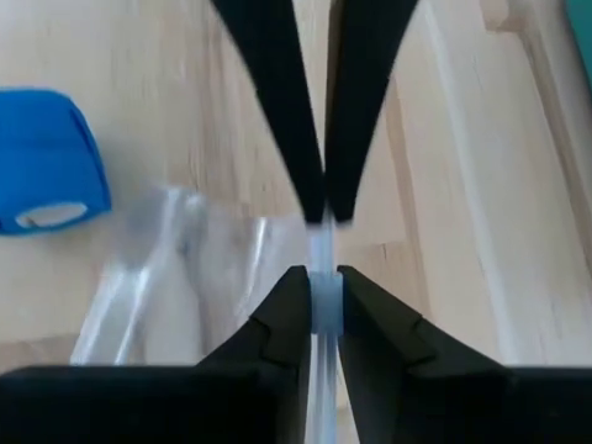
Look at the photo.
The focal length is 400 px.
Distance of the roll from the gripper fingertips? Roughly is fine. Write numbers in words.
Five inches
